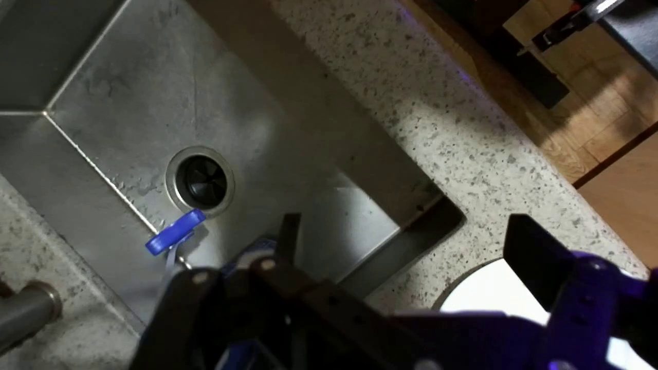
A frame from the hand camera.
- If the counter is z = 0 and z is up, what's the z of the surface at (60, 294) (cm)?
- 0.0cm
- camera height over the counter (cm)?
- 37.1cm
